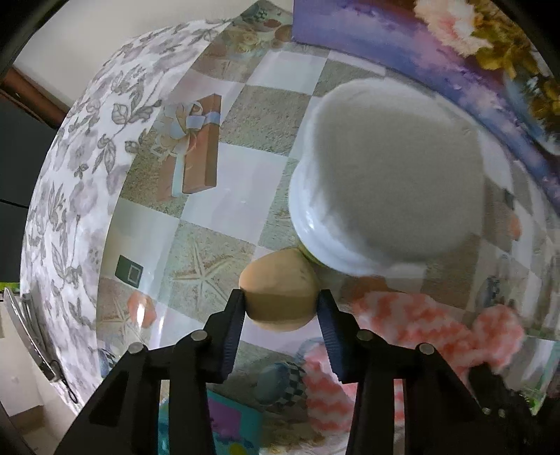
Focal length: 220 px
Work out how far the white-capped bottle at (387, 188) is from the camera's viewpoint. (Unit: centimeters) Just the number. 3.9
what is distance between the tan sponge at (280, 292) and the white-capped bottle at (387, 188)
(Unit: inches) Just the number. 3.6
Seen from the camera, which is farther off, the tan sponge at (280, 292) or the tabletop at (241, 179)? tabletop
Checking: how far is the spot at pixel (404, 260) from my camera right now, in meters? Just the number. 0.040
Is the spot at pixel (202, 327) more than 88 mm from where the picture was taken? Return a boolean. True
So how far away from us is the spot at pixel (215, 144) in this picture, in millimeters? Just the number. 152
